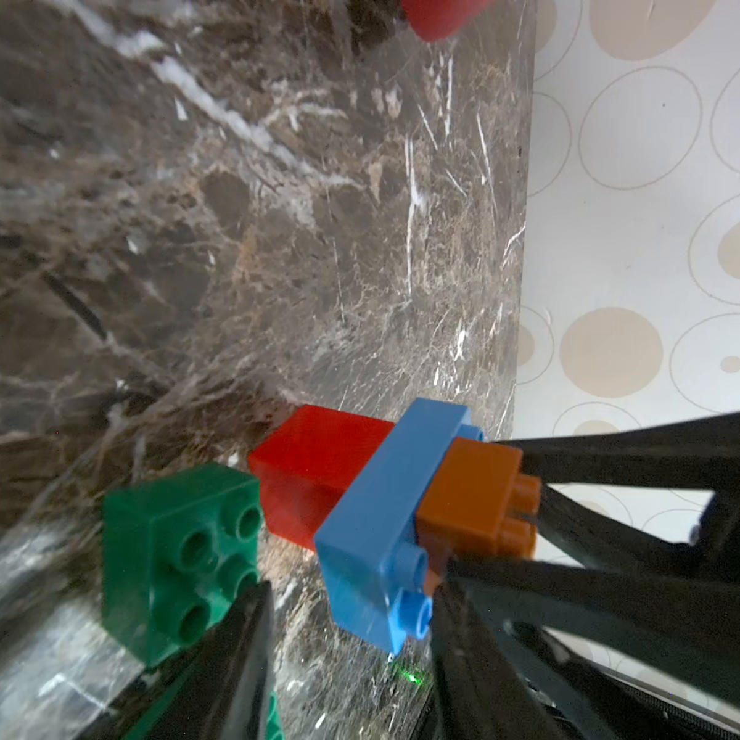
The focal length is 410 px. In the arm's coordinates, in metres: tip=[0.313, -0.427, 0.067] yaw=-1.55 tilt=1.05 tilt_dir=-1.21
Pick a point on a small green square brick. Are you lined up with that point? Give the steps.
Small green square brick: pixel (173, 550)
Spot straight below the gripper: (348, 604)
Offset right in the picture ≈ -0.024 m
Offset up in the picture ≈ 0.015 m
Picture right, in the arm's axes = (cos(yaw), sin(yaw)) = (cos(-1.55), sin(-1.55)) = (0.021, -1.000)
Picture up, in the arm's axes = (-sin(yaw), cos(yaw)) = (1.000, 0.021)
Move = offset right × picture right + offset up × picture up = -0.024 × (0.021, -1.000) + 0.015 × (1.000, 0.021) = (0.014, 0.024) m
New position = tip + move = (0.313, -0.427) + (0.014, 0.024) = (0.327, -0.403) m
Distance to move = √(0.014² + 0.024²) = 0.028 m
Lined up (within 0.02 m)? 0.028 ≥ 0.02, so no
